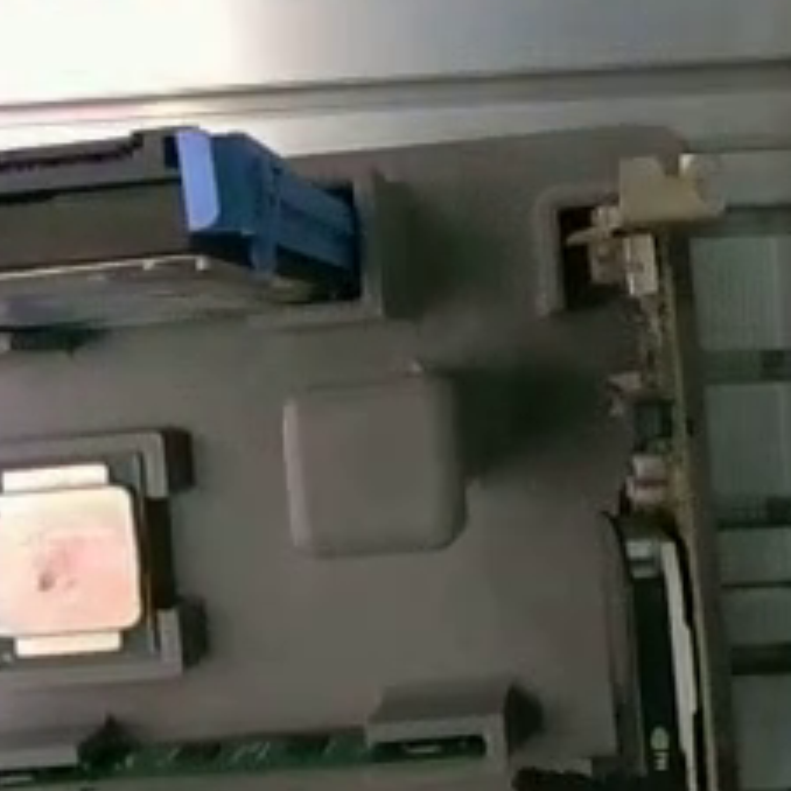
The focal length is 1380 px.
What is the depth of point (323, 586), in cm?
37.1
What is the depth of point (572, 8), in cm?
37.6
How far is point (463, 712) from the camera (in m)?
0.353
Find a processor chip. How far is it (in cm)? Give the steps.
Location: (57, 547)
Endpoints: (52, 487), (67, 651)
Span in the image = sqrt((67 - 52)**2 + (651 - 487)**2) = 165 px
Actual span ~ 4.4 cm
Depth = focal length * actual span / span in the image = 1380 * 4.4 / 165 = 36.8 cm
